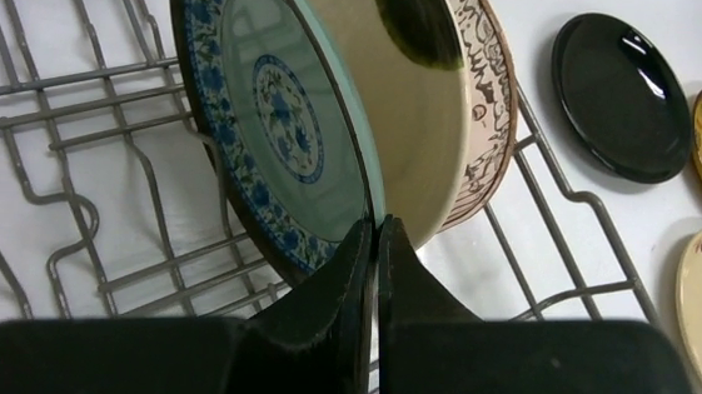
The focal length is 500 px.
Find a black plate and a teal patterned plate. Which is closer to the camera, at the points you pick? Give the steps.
Black plate: pixel (617, 89), depth ~ 39.9 cm
Teal patterned plate: pixel (273, 95), depth ~ 19.3 cm
Compare the depths: 19.3 < 39.9
Answer: teal patterned plate
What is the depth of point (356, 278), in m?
0.098
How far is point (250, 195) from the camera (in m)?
0.233
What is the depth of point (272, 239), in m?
0.227
